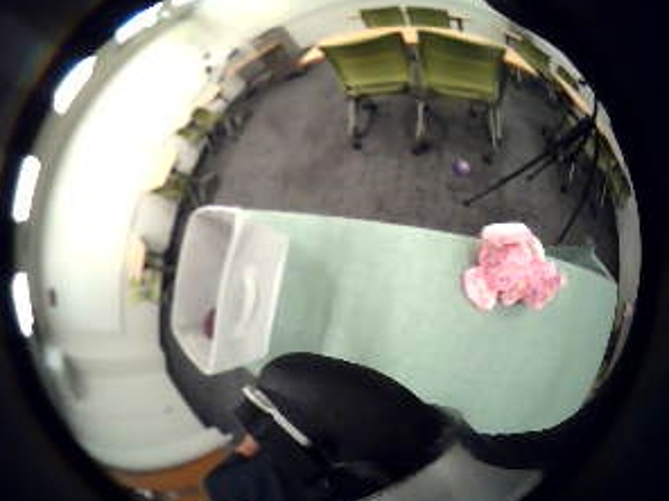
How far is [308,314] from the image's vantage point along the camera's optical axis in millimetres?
387

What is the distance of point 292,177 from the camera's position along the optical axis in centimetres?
136.5

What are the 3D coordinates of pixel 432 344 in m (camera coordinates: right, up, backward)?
(0.194, -0.182, -0.300)

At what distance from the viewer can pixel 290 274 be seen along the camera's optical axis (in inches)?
16.51

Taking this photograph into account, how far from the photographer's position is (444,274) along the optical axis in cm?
31.5

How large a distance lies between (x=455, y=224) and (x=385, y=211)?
16.69 inches

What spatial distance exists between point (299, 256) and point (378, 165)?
3.294 ft

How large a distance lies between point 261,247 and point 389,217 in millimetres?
895

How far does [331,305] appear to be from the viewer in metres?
0.376

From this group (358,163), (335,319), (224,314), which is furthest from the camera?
(358,163)

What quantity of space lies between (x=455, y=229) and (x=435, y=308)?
80.0 centimetres

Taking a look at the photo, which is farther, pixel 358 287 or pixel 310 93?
pixel 310 93

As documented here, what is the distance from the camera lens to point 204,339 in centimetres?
34.3

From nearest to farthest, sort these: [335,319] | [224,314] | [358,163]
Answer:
[224,314] < [335,319] < [358,163]

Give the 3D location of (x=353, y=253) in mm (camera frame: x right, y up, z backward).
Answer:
(42, -7, -380)

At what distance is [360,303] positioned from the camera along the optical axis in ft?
1.178

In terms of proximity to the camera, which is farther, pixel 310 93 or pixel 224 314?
pixel 310 93

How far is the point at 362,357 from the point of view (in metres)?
0.336

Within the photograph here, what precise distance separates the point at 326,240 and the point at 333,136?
1.305 meters

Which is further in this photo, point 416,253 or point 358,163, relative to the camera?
point 358,163

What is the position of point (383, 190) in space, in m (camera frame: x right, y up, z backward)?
(0.323, 0.380, -1.090)

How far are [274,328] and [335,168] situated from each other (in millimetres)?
1184

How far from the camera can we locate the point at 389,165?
3.601 feet
